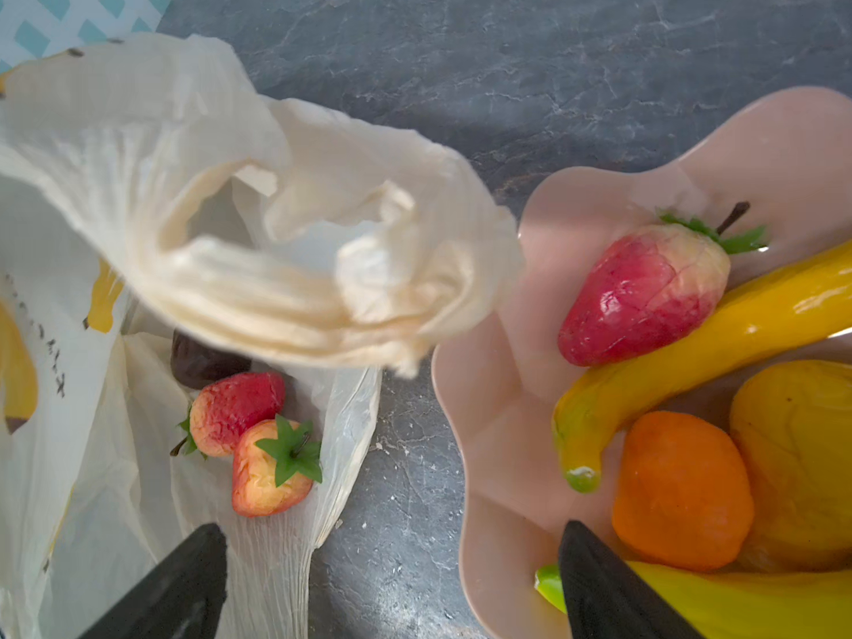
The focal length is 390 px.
Break down the path from the hand to the strawberry into its three gripper-frame parts. [centimeters] right by 10.5 cm / up by 2.7 cm / forward by 9.4 cm
Forward gap along the approach axis between gripper tips and the pink plate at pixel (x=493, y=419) (centimeters)? approx. 10.0 cm
Robot: what's my move to the bag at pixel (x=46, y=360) in my own frame, on all axes (centimeters)? left by 15.8 cm / up by 0.0 cm / forward by 8.8 cm
What's the spacing between the jaw tips and the tangerine (centimeters)? approx. 12.7 cm
Need the left-right offset of the dark brown fruit at pixel (x=201, y=365) wrt the fingertips. [centimeters] left by 14.4 cm
Please estimate the fingertips' distance from the large yellow fruit at pixel (x=842, y=455). [centimeters] approx. 15.8 cm
Is the pointing axis of your fingers within 2.6 cm of the pink plate? Write 1 for yes and 0 for no. 0
